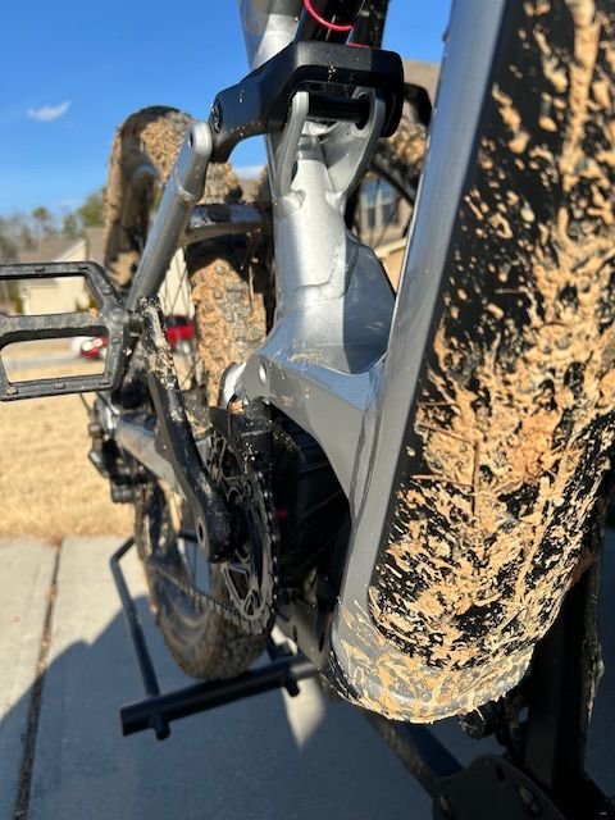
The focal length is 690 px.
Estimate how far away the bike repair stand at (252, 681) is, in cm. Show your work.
Opposite edges: (139, 671), (316, 671)
Actual size ~ 16.2 cm
Apparent size = 316 - 139 = 177 px
Depth = focal length * actual size / apparent size = 690 * 16.2 / 177 = 63.2 cm
